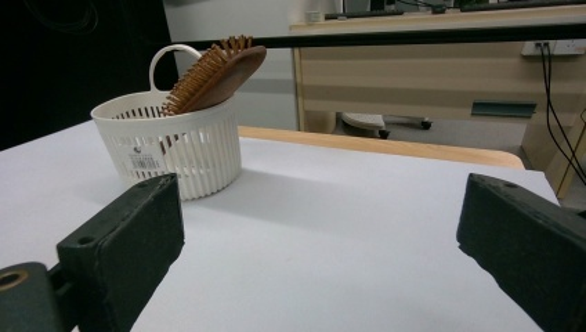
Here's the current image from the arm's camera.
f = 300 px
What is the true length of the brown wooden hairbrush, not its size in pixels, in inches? close to 4 inches
